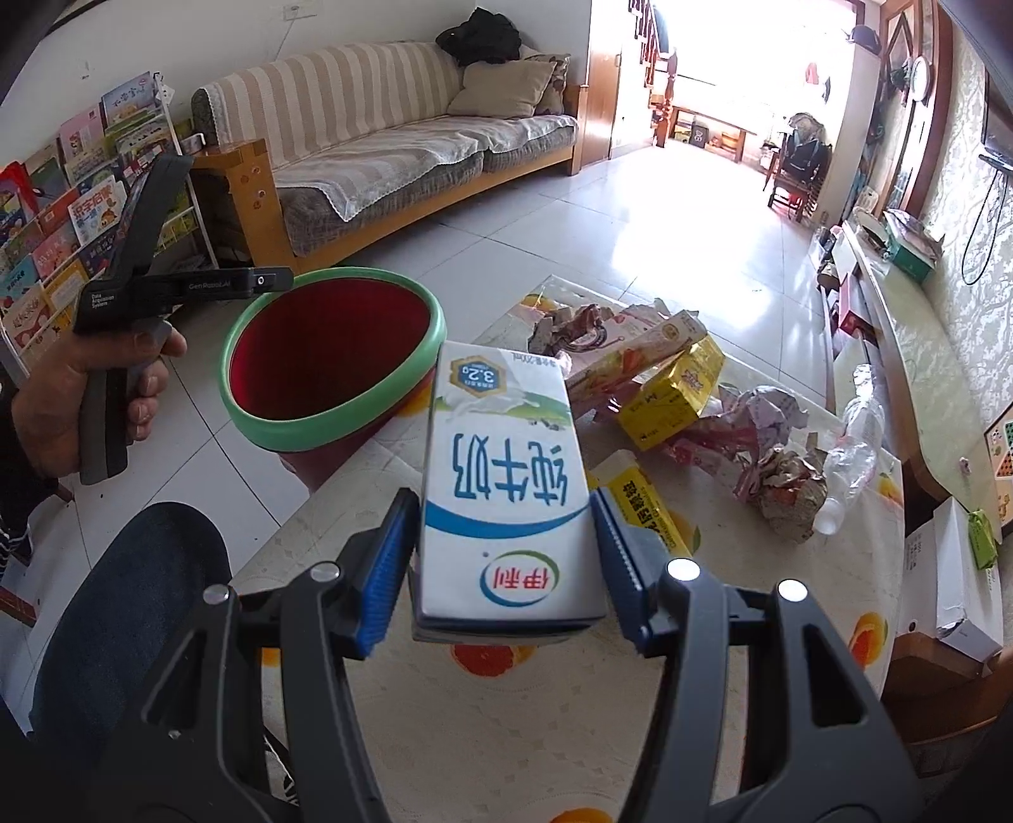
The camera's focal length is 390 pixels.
<question>which of the white box at pixel x=508, y=547 and the yellow carton at pixel x=670, y=401 does the camera see from farther away
Options: the yellow carton | the white box</question>
<answer>the yellow carton</answer>
<question>Determine whether the white box at pixel x=508, y=547 is wider than 2 cm.
Options: Yes | No</question>
<answer>Yes</answer>
<question>What distance is there between the white box at pixel x=508, y=547 and the yellow carton at pixel x=670, y=401?
Options: 36.3 cm | 70.5 cm | 9.6 cm | 18.7 cm</question>
<answer>18.7 cm</answer>
